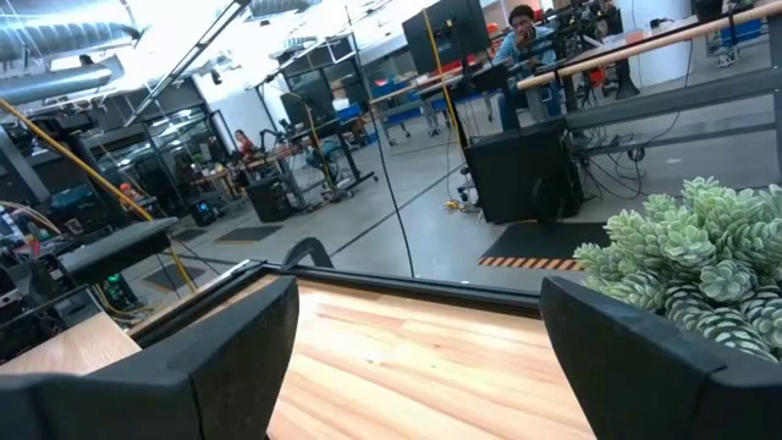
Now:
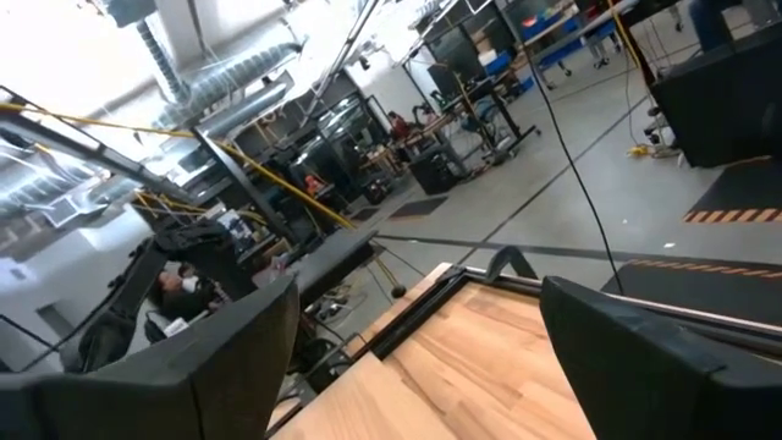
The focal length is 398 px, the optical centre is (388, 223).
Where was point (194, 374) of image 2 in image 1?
on the gripper
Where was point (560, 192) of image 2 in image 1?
[384, 232]
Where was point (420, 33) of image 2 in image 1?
[280, 64]
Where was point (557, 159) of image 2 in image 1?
[387, 203]
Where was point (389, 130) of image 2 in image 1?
[231, 150]
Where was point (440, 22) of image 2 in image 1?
[301, 59]
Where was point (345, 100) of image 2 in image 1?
[187, 111]
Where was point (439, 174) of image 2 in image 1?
[276, 202]
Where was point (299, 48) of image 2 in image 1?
[137, 35]
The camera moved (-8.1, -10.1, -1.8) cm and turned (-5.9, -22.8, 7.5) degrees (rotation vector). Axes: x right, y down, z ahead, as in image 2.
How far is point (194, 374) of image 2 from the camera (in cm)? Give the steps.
Same point in image 1: it moves with the camera, so can't triangulate
Estimated depth ≈ 6.0 cm
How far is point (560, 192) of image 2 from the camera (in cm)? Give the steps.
Same point in image 1: (384, 232)
Lens distortion: small
Without the rotation = (384, 232) rotated by (5.9, 22.8, -7.5) degrees = (549, 179)
Parallax in y = 179 - 192 = -13 px
Pixels from centre = 179 - 223 = -44 px
Depth = (focal length × move down - pixels from centre × move ahead) / parallax = (398 × (-10.1) - (-44) × (-1.8)) / (-13) = (-4019.8 - 79.2) / (-13) = -4099 / (-13) = 315.3 cm
